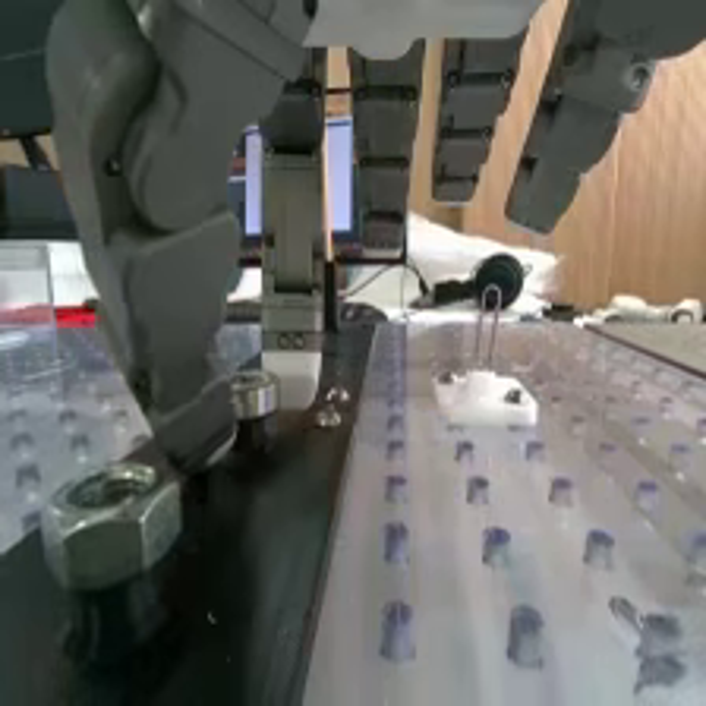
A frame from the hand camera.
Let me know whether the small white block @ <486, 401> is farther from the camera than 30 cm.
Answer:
No
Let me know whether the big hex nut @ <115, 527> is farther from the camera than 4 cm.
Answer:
Yes
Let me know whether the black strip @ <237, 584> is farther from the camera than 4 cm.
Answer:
Yes
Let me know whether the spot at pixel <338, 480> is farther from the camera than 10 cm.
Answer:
Yes
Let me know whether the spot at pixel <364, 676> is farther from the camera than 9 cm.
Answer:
No
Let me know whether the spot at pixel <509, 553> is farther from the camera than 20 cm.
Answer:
No
